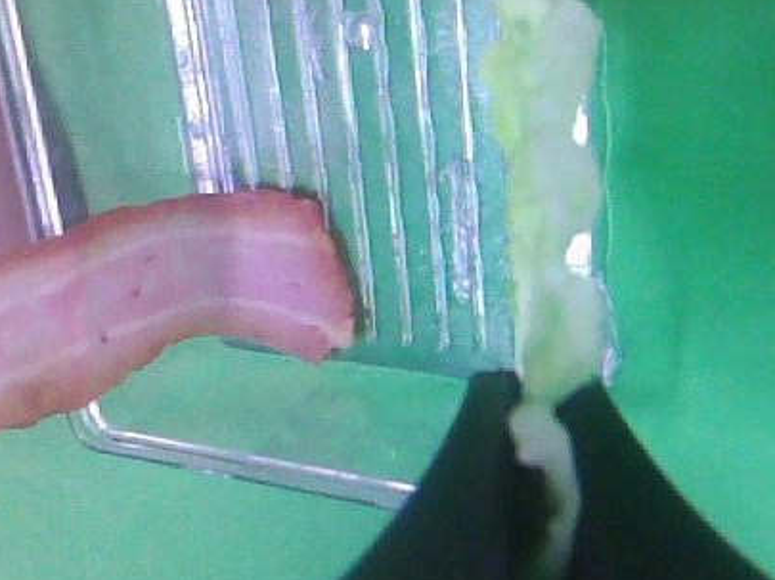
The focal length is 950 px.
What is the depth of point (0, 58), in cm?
27.3
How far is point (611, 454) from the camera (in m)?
0.093
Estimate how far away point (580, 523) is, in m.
0.083
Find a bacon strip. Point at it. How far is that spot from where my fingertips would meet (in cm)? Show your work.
Where the fingertips would meet: pixel (514, 436), depth ≈ 12.0 cm
Bacon strip: pixel (20, 337), depth ≈ 22.5 cm
Ahead = object depth - fingertip depth = 22.5 - 12.0 = 10.5 cm
Right of the fingertips ≈ -11.5 cm
Down from the fingertips ≈ 0.4 cm
Distance = √(ahead² + right² + down²) = √(10.5² + (-11.5)² + 0.4²) = 15.6 cm
